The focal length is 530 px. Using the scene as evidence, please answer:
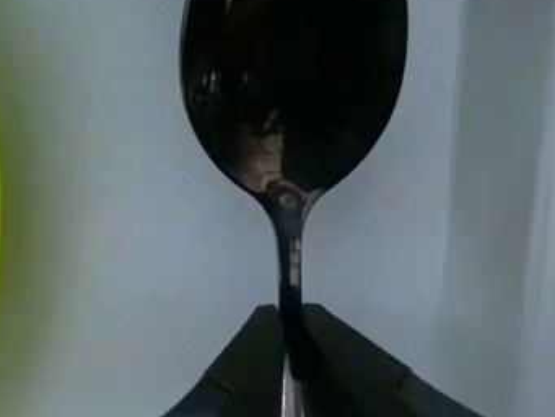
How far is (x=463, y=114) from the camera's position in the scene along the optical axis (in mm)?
116

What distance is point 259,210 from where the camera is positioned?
0.119 meters

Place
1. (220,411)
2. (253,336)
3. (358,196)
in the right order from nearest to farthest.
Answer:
(220,411) → (253,336) → (358,196)

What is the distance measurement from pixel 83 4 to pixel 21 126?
0.109 feet

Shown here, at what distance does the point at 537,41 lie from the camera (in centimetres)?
11.6

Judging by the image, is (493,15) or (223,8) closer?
(223,8)

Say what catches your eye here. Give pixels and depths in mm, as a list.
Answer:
- dark spoon (293, 82): 99 mm

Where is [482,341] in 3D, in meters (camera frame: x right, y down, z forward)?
(0.043, 0.028, 0.113)

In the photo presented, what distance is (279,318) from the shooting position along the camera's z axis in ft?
0.320

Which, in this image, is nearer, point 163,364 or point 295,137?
point 295,137

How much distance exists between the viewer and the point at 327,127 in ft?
0.327

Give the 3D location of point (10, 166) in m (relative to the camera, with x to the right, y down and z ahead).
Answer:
(-0.067, -0.010, 0.129)

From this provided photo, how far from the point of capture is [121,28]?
125 millimetres

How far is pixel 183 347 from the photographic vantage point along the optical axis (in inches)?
4.72

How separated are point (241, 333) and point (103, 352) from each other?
52mm

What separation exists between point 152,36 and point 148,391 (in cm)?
8.3

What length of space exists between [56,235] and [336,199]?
0.225ft

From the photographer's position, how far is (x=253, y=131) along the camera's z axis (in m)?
0.098
